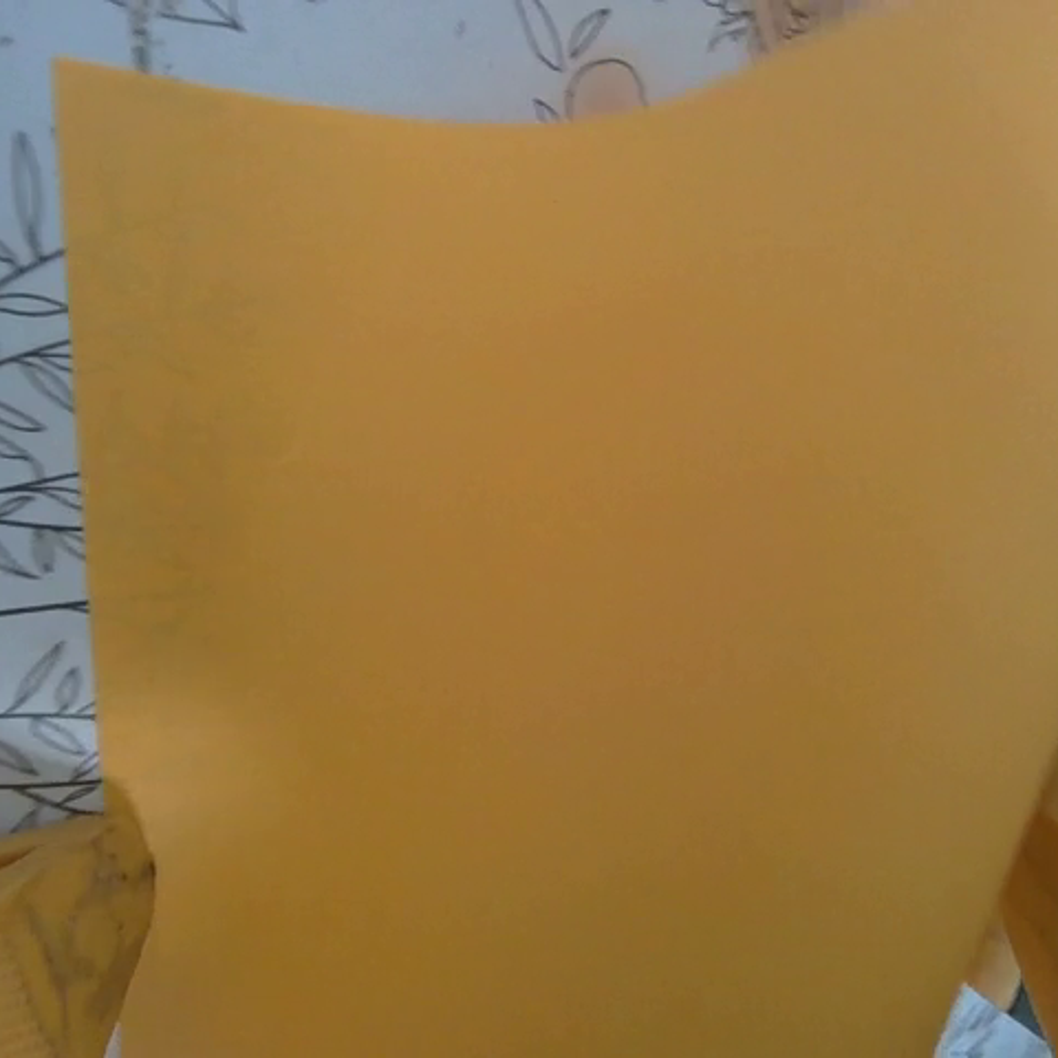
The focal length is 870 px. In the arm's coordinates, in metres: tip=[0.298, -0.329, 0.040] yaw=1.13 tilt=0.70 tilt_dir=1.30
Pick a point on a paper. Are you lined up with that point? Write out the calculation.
Paper: pixel (554, 717)
Where the gripper would land if it went straight down: (495, 793)
Error right in the picture ≈ 0.008 m
Error up in the picture ≈ 0.008 m
Picture right, in the arm's axes = (cos(yaw), sin(yaw)) = (cos(1.13), sin(1.13)) = (0.427, 0.904)
Picture up, in the arm's axes = (-sin(yaw), cos(yaw)) = (-0.904, 0.427)
Move = error right × picture right + error up × picture up = 0.008 × (0.427, 0.904) + 0.008 × (-0.904, 0.427) = (-0.004, 0.011) m
Goal = tip + move = (0.298, -0.329) + (-0.004, 0.011) = (0.294, -0.318) m
Length of the move = √((-0.004)² + 0.011²) = 0.012 m
Lined up (within 0.02 m)? 0.012 < 0.02, so yes
